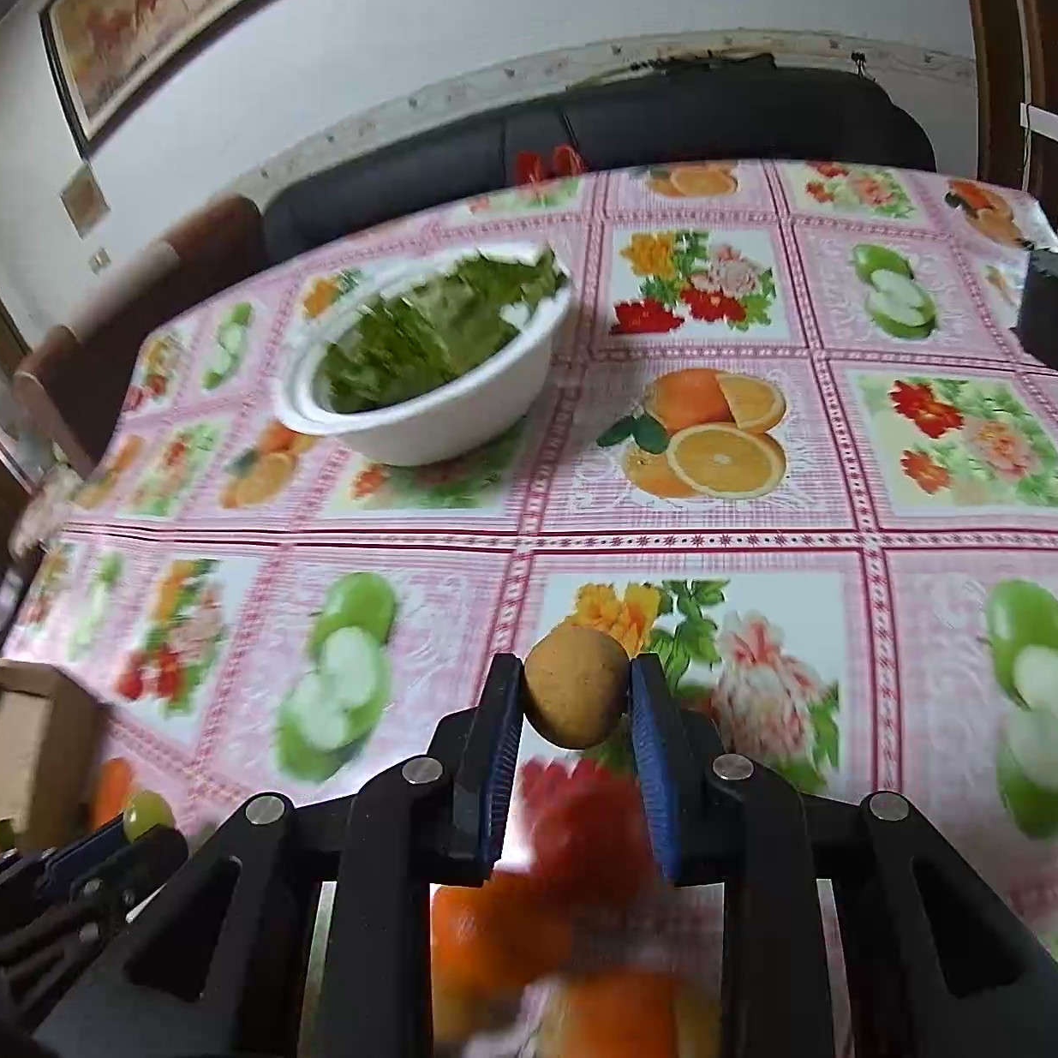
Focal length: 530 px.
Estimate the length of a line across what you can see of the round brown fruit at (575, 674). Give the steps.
Actual size ~ 2.9 cm
Opposite edges: (572, 749), (578, 624)
Apparent size = sqrt((578 - 572)**2 + (749 - 624)**2) = 125 px
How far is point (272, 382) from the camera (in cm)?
32.8
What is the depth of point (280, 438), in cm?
29.2
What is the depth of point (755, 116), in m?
0.883
